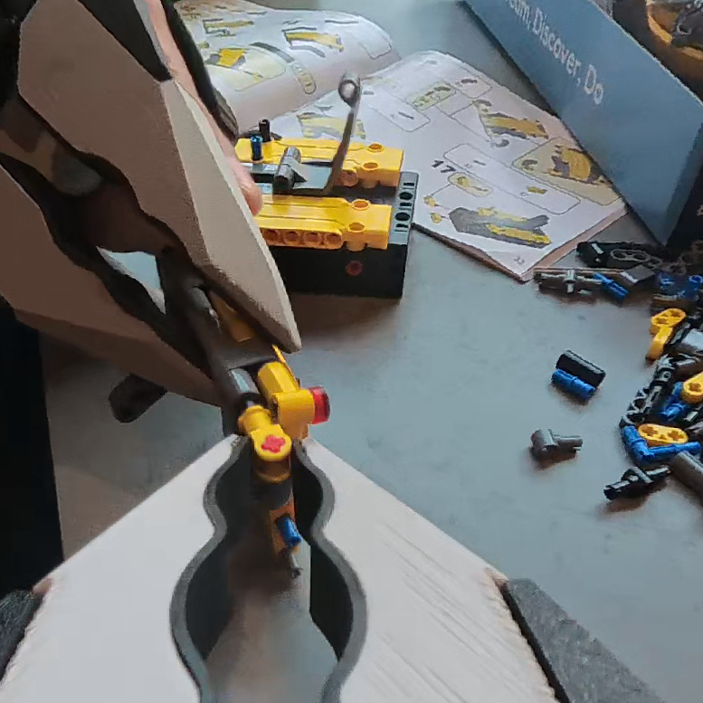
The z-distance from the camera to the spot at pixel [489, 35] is 0.534 metres.
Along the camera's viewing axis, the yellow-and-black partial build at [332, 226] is 0.296 metres out.
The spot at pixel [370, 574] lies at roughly 0.095 metres from the camera.
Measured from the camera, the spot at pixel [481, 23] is 0.550 metres away.
